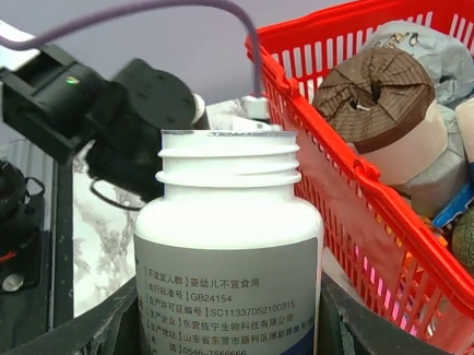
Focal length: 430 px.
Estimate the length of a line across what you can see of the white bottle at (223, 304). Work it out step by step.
True size ≈ 4.5 cm
Edges: (140, 304), (317, 304)
Size in pixels = 317 − 140 = 177 px
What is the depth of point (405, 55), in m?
0.416
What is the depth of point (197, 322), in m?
0.097
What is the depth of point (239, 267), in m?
0.093
